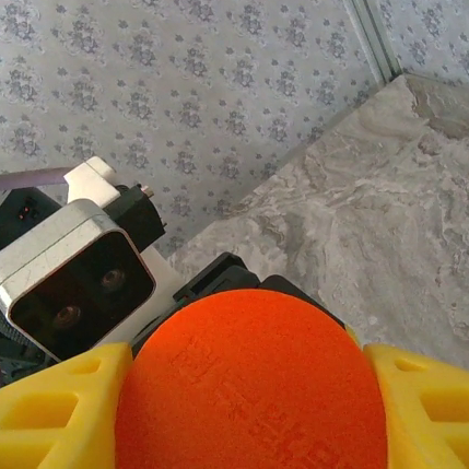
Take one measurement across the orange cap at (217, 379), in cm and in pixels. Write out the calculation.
Physical span ≈ 4.6 cm
Opposite edges: (125, 379), (376, 379)
Span in pixels = 376 - 125 = 251 px
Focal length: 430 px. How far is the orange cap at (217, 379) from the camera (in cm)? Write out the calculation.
Distance = focal length * physical span / span in pixels = 430 * 4.6 / 251 = 7.9 cm
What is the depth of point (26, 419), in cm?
7.1
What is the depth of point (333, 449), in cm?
7.0
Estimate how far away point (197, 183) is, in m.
0.799
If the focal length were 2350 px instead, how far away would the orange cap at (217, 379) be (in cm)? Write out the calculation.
Distance = focal length * physical span / span in pixels = 2350 * 4.6 / 251 = 43.1 cm
